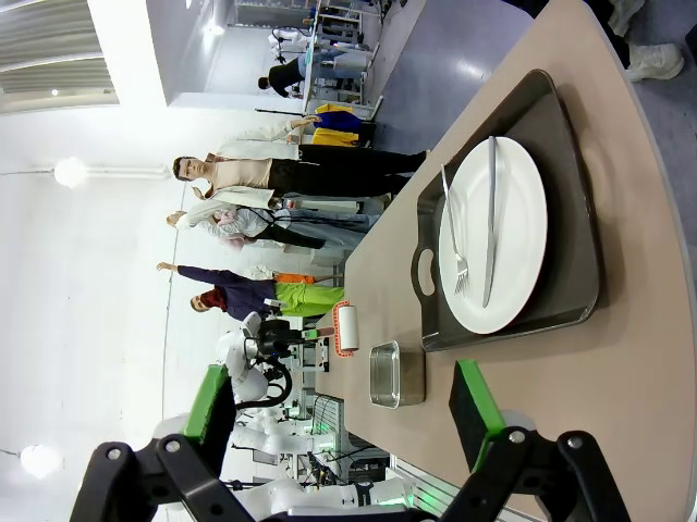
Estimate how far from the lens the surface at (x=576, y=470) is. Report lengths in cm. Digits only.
7.7
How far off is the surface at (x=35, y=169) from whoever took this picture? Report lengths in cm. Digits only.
462.8
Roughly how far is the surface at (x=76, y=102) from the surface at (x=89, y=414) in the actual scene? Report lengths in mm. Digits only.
4255
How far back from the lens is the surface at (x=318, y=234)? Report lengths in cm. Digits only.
314.5
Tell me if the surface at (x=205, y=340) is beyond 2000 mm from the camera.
yep
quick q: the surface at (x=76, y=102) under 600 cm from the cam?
yep
